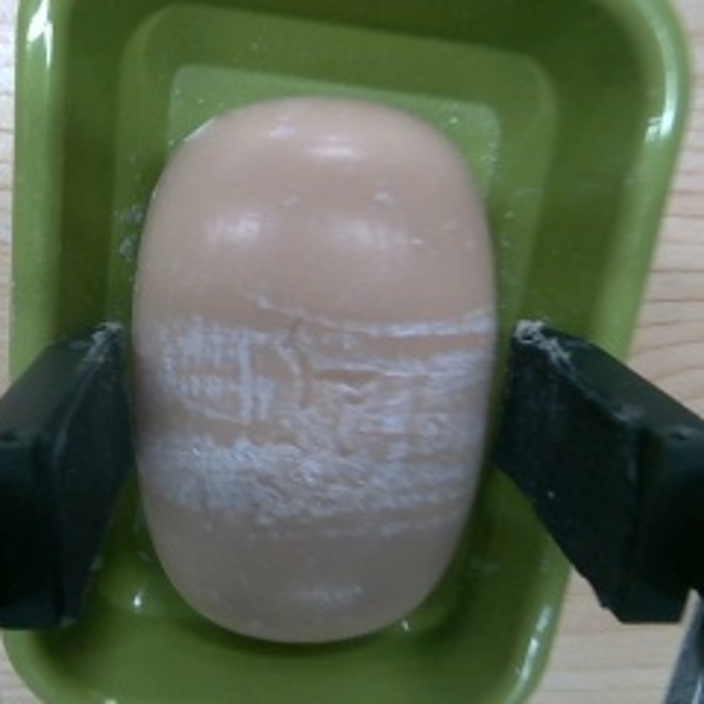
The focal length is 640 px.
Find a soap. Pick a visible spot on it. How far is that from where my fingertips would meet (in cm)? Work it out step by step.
Where the fingertips would meet: pixel (330, 388), depth ≈ 11.2 cm
Soap: pixel (315, 324), depth ≈ 7.4 cm
Forward = object depth - fingertip depth = 7.4 - 11.2 = -3.8 cm
Right of the fingertips ≈ -0.5 cm
Down from the fingertips ≈ -1.0 cm
Distance = √(forward² + right² + down²) = √((-3.8)² + (-0.5)² + (-1.0)²) = 4.0 cm
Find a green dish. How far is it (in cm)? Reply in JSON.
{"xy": [547, 80], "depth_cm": 11.0}
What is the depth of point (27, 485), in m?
0.064
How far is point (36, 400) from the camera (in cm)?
7.1
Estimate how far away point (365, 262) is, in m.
0.073
